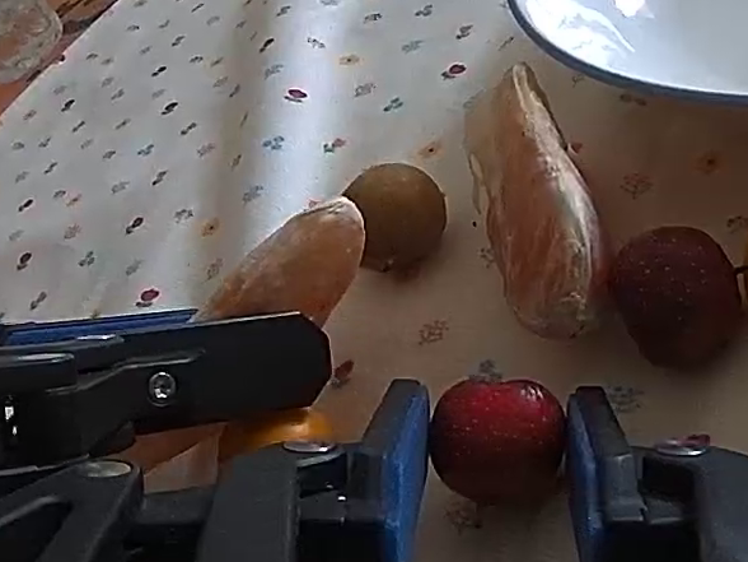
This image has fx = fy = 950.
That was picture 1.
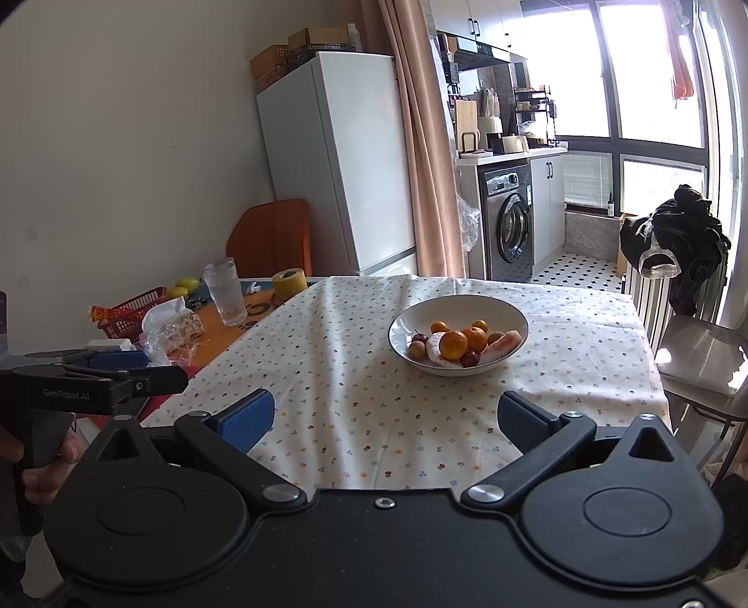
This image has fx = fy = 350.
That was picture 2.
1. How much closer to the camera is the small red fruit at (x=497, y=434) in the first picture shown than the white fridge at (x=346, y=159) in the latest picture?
41.0 inches
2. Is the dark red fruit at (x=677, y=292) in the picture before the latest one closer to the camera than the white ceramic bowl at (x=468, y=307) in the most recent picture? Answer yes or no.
Yes
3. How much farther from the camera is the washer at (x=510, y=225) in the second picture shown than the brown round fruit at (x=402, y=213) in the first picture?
69.3 inches
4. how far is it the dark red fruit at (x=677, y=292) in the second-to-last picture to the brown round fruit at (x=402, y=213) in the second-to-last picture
3.2 inches
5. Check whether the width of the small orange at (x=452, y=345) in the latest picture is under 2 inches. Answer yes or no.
Yes
